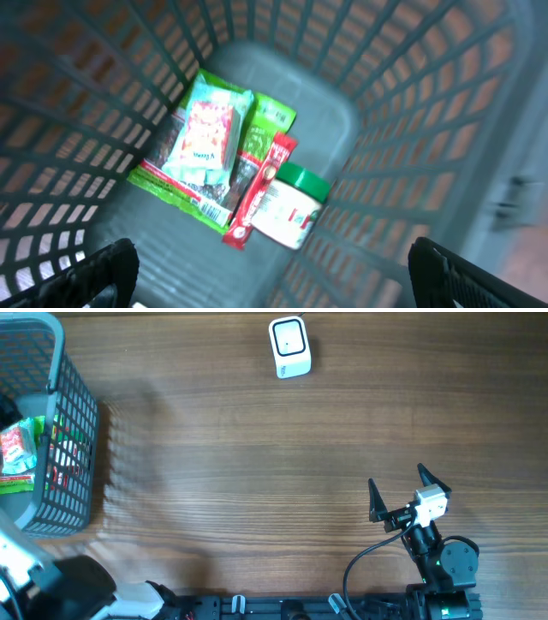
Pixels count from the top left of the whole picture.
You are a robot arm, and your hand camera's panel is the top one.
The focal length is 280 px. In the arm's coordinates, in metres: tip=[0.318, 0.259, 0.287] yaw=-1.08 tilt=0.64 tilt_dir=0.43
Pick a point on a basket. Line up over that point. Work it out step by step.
Basket: pixel (411, 121)
Going straight down, the gripper lands at: (265, 218)
Gap right in the picture ~ 0.128 m
Gap up in the picture ~ 0.091 m
Picture right, in the arm's axes = (cos(yaw), sin(yaw)) = (cos(-1.08), sin(-1.08)) = (0.471, -0.882)
Picture up, in the arm's axes = (-sin(yaw), cos(yaw)) = (0.882, 0.471)
Move = gap right * picture right + gap up * picture up = 0.128 * (0.471, -0.882) + 0.091 * (0.882, 0.471) = (0.141, -0.070) m
New position = tip + move = (0.318, 0.259) + (0.141, -0.070) = (0.459, 0.189) m
Distance to move = sqrt(0.141**2 + (-0.070)**2) = 0.157 m
Lined up before the move (within 0.02 m)? 0.157 >= 0.02, so no
